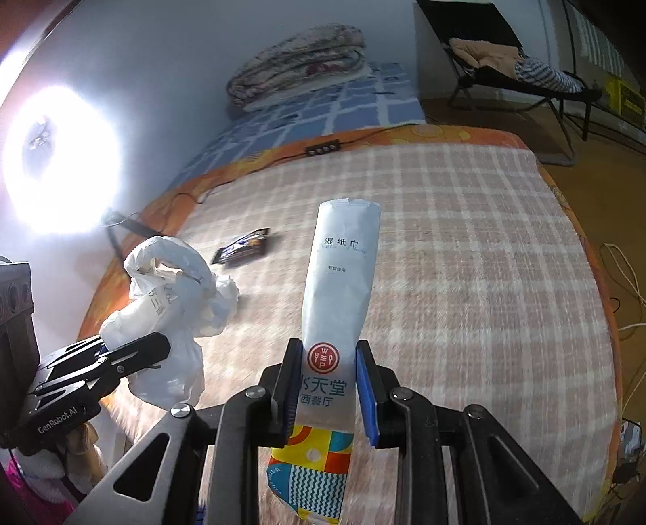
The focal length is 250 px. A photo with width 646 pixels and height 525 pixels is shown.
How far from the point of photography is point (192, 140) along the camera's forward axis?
95.3 cm

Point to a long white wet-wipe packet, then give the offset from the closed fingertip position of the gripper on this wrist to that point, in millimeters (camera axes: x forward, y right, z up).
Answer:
(343, 282), offset (0, 9, 35)

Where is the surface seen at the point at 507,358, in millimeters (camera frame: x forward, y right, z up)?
(159, 153, -65)

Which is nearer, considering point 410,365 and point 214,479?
point 214,479

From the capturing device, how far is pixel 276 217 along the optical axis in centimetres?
35.0

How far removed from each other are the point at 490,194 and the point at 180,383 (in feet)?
1.238

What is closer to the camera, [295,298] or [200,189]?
[295,298]

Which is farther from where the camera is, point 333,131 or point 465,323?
point 333,131

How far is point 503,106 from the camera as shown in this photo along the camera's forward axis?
971mm

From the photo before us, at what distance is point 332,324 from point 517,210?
0.920 feet

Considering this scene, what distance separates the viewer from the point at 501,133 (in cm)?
34.2

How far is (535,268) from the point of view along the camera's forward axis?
0.188 metres

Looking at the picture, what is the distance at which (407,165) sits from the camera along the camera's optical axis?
0.327 metres

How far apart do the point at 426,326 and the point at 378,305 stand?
0.049 metres

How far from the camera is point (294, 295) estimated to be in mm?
262

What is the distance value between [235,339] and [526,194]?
410 mm

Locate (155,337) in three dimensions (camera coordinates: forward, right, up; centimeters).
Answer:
(12.7, -10.7, -3.6)

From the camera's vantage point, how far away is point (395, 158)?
34.2 cm
